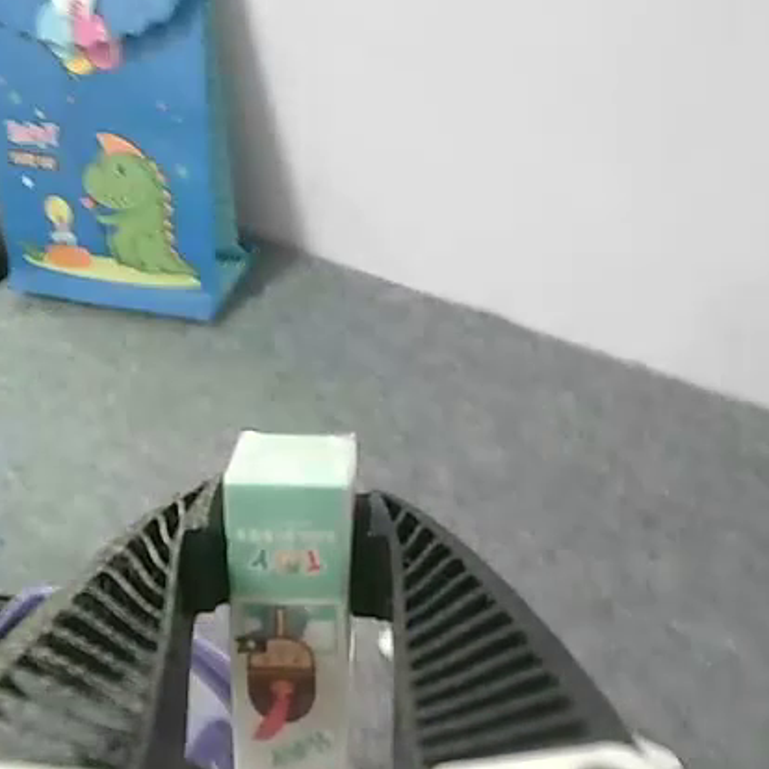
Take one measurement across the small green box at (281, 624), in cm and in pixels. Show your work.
Real size ≈ 1.8 cm
Endpoints: (231, 623), (348, 626)
Size in pixels = sqrt((348 - 231)^2 + (626 - 623)^2) = 117 px
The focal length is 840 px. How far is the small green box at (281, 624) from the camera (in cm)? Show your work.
Distance = focal length * real size / size in pixels = 840 * 1.8 / 117 = 12.9 cm
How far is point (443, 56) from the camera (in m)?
0.519
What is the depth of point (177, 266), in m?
0.651
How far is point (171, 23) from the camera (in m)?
0.560
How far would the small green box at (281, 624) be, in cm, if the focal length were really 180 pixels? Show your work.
Distance = focal length * real size / size in pixels = 180 * 1.8 / 117 = 2.8 cm
